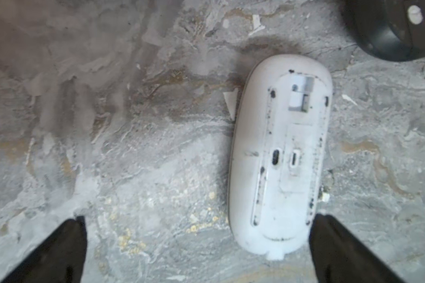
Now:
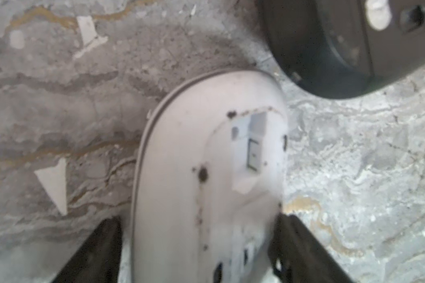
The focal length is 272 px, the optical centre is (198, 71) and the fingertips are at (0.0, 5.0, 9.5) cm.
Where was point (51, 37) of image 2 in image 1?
[240, 24]
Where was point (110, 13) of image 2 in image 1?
[267, 14]
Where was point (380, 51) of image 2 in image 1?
[417, 34]
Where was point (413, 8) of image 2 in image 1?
out of view
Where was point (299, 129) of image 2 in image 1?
[365, 93]
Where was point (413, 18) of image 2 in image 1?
out of view
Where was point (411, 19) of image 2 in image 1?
out of view
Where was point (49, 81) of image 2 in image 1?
[236, 45]
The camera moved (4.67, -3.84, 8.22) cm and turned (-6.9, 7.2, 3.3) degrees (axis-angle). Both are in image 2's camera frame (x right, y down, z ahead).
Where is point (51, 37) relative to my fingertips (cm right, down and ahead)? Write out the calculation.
Same point in image 1: (240, 24)
Lens distortion: small
With the camera's turn undone = (240, 24) rotated by (6.9, -7.2, -3.3) degrees = (202, -11)
Parallax in x = 202 - 51 = 151 px
Pixels from centre = 202 - 198 = 4 px
Depth = (focal length × move right - pixels from centre × move ahead) / parallax = (272 × 4.67 - 4 × 8.22) / 151 = (1270.24 - 32.88) / 151 = 1237.36 / 151 = 8.2 cm
Right of the camera = (x - centre x) × depth / focal length = (51 - 198) × 8.2 / 272 = -4.4 cm
Down from the camera = (y - centre y) × depth / focal length = (37 - 71) × 8.2 / 272 = -1.0 cm
From the fingertips = (right, down, depth) - fingertips = (-4.4, -1.0, 8.2) - (0.0, 5.0, 9.5) = (-4.4, -6.0, -1.3) cm
If I closed now, would that point be between the fingertips? no
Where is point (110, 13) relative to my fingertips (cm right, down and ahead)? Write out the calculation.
Same point in image 1: (267, 14)
Lens distortion: small
With the camera's turn undone = (267, 14) rotated by (6.9, -7.2, -3.3) degrees = (229, -23)
Parallax in x = 229 - 110 = 119 px
Pixels from centre = 229 - 198 = 31 px
Depth = (focal length × move right - pixels from centre × move ahead) / parallax = (272 × 4.67 - 31 × 8.22) / 119 = (1270.24 - 254.82) / 119 = 1015.42 / 119 = 8.5 cm
Right of the camera = (x - centre x) × depth / focal length = (110 - 198) × 8.5 / 272 = -2.8 cm
Down from the camera = (y - centre y) × depth / focal length = (13 - 71) × 8.5 / 272 = -1.8 cm
From the fingertips = (right, down, depth) - fingertips = (-2.8, -1.8, 8.5) - (0.0, 5.0, 9.5) = (-2.8, -6.8, -1.0) cm
If I closed now, would that point be between the fingertips? no
